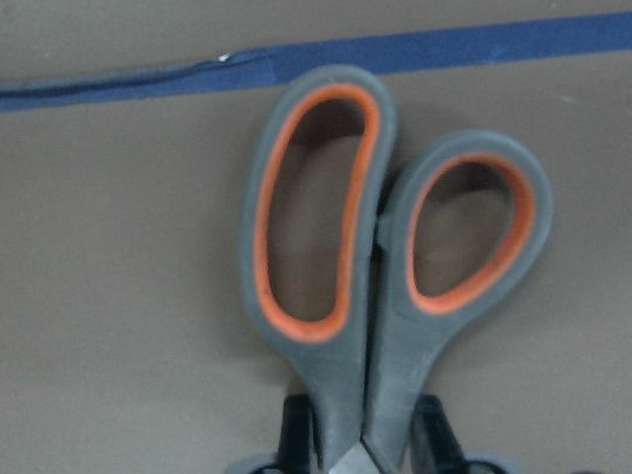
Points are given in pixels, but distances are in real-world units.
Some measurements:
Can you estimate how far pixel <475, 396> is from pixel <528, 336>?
23 millimeters
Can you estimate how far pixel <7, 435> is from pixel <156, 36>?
114 millimeters
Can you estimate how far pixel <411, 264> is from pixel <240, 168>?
51 millimeters
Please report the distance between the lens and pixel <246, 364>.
151 millimeters
